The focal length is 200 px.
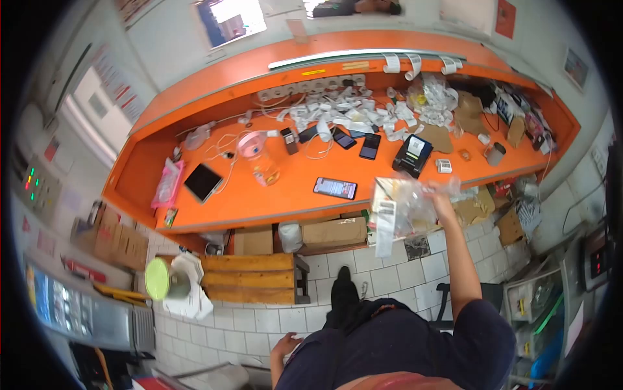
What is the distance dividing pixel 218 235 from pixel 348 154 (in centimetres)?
112.6

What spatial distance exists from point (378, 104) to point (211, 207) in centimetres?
108.4

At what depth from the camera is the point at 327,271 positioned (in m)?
1.401

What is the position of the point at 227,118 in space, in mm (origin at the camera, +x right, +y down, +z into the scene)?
(-627, -504, 1235)

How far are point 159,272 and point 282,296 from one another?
73.7 centimetres

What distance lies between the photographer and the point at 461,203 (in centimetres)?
111.1

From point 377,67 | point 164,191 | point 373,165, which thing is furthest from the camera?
point 164,191

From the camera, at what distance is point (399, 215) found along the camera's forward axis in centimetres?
55.5

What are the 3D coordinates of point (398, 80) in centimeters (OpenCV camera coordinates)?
(52.5, -70.1, 105.8)

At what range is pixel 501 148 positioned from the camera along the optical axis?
2.249ft

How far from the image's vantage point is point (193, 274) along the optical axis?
104.0cm

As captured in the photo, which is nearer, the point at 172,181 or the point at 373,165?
the point at 373,165

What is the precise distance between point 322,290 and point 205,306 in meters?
0.828

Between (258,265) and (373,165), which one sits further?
(258,265)

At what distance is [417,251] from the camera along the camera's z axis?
1349 mm

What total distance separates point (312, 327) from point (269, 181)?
108.4cm

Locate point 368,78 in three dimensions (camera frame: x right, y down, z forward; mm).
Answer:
(318, -686, 1059)

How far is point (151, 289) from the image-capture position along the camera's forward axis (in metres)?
0.771

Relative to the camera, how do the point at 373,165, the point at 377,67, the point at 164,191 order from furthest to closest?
the point at 164,191, the point at 373,165, the point at 377,67

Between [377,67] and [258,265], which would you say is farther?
[258,265]

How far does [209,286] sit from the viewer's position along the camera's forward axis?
1.012 metres

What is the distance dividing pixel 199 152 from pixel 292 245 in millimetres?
858

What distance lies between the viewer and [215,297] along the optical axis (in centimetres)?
97.0
